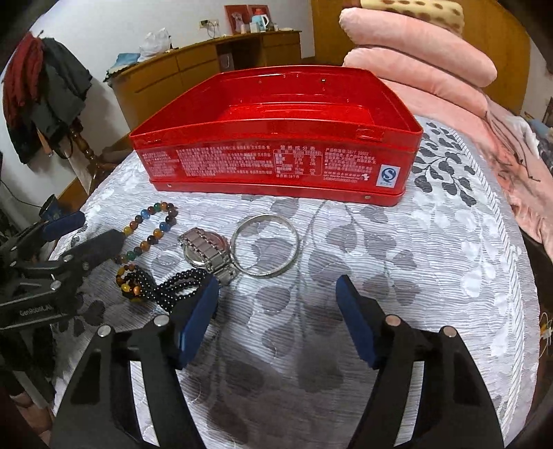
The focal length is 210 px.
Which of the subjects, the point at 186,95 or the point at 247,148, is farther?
the point at 186,95

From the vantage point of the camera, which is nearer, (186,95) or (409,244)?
(409,244)

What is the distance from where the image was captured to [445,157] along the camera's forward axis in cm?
19.3

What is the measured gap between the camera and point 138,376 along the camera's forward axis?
0.291 ft

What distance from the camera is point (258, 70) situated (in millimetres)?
265

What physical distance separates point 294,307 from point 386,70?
865 millimetres

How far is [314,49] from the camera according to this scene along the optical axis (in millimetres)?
2735

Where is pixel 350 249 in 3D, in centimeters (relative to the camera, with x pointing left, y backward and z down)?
(-4.9, -13.7, 1.5)

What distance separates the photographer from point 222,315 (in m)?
0.117

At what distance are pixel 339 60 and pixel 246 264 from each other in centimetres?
394.2

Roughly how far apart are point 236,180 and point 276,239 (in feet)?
0.195

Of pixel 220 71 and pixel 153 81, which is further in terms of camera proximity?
pixel 220 71

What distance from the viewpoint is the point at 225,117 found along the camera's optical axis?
297 millimetres

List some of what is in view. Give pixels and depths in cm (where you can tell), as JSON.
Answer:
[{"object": "black bead strand", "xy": [172, 288]}, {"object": "silver bangle", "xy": [264, 245]}, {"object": "multicolour bead bracelet", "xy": [149, 231]}, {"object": "amber bead bracelet", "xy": [126, 280]}, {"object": "metal watch", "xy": [207, 254], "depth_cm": 13.0}, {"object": "coat rack", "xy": [76, 140]}]

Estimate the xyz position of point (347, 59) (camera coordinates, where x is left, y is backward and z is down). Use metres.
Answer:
(-0.286, -0.630, -0.678)

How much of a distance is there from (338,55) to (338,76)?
3.655 meters

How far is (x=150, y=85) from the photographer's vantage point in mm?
996

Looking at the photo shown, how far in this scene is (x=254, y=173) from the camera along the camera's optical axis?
157 millimetres
